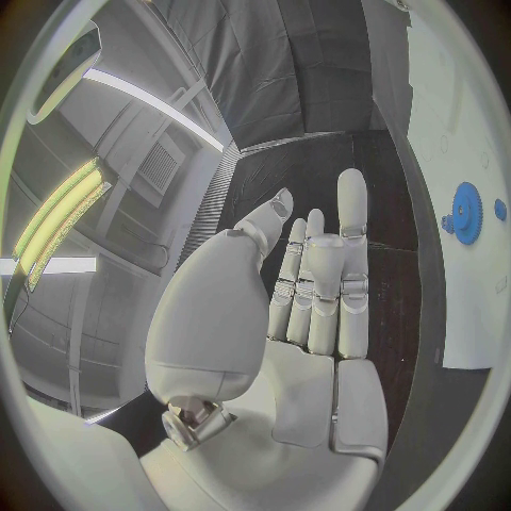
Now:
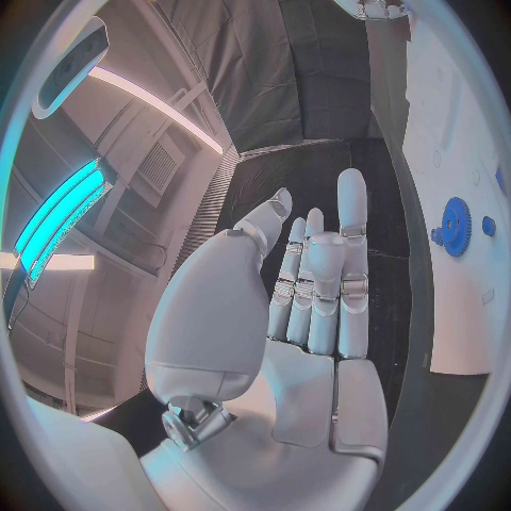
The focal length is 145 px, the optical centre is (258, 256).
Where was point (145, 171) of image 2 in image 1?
[146, 172]
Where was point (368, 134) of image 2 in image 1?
[371, 126]
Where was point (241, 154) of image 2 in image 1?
[241, 151]
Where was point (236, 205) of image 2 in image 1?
[238, 203]
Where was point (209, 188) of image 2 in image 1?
[210, 186]
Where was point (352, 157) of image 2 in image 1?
[355, 149]
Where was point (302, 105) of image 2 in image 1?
[303, 99]
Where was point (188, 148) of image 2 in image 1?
[189, 147]
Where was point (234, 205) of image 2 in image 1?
[235, 203]
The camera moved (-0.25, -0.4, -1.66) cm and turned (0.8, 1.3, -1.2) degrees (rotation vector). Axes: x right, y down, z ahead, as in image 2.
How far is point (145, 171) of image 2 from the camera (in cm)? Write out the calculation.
In image 1: (146, 172)
Lens distortion: too large to triangulate
Depth ≈ 130.6 cm
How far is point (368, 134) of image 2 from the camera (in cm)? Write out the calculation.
In image 1: (371, 126)
Lens distortion: too large to triangulate
Depth ≈ 79.6 cm
